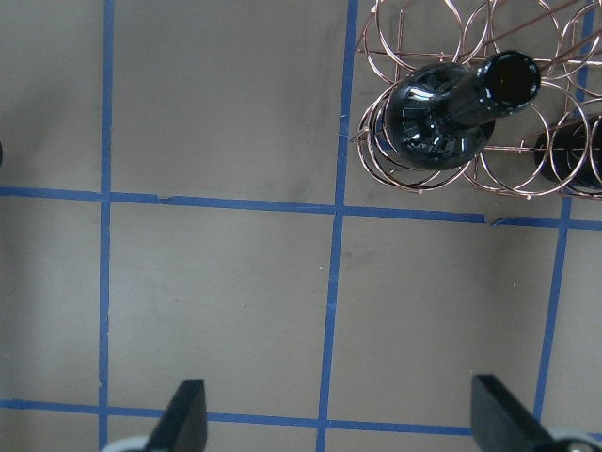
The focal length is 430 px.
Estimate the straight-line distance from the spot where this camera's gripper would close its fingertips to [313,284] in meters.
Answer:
0.308

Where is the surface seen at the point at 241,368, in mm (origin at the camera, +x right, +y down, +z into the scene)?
(-72, 160, 479)

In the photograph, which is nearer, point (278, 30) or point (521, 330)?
point (278, 30)

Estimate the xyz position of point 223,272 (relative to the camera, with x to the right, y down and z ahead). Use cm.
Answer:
(-8.9, 5.3, 46.6)

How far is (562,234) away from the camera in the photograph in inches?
18.08

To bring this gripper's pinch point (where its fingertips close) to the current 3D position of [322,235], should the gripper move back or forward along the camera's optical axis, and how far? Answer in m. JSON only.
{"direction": "forward", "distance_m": 0.302}

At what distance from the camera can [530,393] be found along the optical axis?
48.1 cm

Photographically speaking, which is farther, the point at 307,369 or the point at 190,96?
the point at 307,369

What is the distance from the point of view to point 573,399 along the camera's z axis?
48.1cm

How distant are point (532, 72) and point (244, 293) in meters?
0.353

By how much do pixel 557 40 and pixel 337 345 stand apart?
0.387 m

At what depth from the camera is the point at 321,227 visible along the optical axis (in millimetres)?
460

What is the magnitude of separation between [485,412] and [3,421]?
1.836 feet

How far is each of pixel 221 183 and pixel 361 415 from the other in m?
0.299

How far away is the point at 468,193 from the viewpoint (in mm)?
455

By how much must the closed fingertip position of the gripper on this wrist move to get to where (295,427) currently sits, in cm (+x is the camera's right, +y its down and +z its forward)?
(-2.3, 16.8, 32.8)

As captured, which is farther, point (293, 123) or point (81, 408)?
point (81, 408)

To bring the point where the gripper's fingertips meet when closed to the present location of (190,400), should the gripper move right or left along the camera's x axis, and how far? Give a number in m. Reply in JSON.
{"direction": "left", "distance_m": 0.045}

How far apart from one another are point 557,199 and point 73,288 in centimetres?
52.4

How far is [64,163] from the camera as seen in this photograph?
45.3 centimetres

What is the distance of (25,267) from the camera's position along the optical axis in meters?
0.466

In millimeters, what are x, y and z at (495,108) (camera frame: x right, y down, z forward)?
(86, -52, 198)

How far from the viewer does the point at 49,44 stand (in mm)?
438

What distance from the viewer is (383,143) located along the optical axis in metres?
0.326

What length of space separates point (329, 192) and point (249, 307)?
15.1cm
